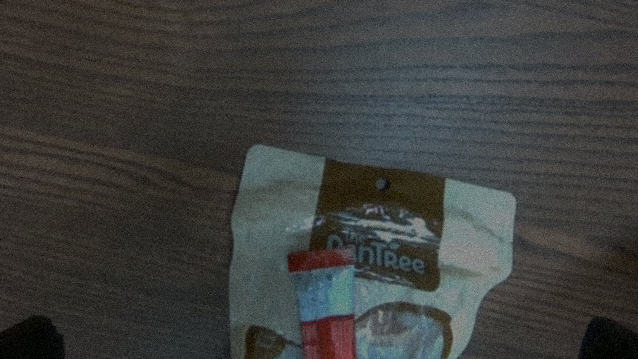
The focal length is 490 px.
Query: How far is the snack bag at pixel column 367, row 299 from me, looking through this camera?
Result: 258 millimeters from the camera.
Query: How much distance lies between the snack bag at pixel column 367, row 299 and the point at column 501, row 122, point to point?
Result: About 126 millimeters apart.
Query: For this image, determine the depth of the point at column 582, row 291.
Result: That's 289 millimeters.
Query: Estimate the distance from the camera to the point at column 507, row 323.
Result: Depth: 289 millimeters.
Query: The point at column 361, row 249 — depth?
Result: Roughly 258 millimeters.
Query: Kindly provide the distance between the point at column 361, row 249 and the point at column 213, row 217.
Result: About 86 millimeters.
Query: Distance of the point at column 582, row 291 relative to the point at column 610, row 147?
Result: About 86 millimeters.
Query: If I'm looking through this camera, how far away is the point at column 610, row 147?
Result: I'd say 283 millimeters.
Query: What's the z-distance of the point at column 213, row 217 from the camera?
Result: The point at column 213, row 217 sits about 279 millimeters away.
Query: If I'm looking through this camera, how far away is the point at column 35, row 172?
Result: 275 millimeters.
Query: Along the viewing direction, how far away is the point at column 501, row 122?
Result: Its depth is about 280 millimeters.
